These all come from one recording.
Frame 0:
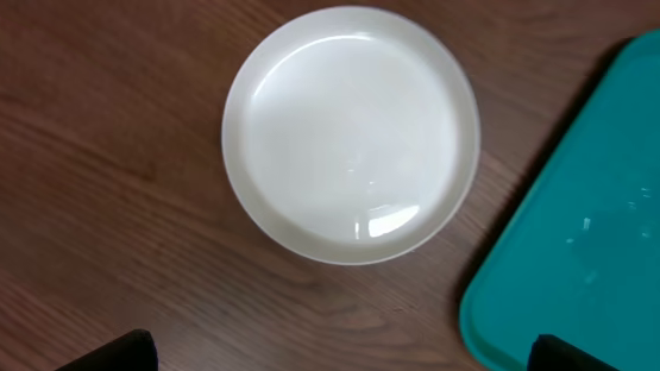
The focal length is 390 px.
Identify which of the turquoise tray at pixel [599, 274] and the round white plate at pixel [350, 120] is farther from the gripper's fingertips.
The turquoise tray
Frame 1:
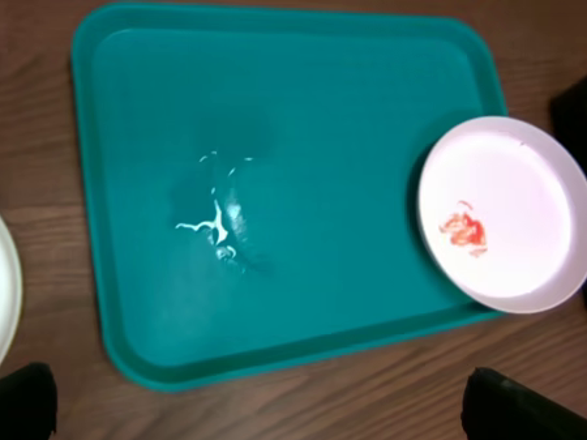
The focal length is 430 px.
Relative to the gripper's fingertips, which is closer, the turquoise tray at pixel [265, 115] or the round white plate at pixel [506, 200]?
The turquoise tray
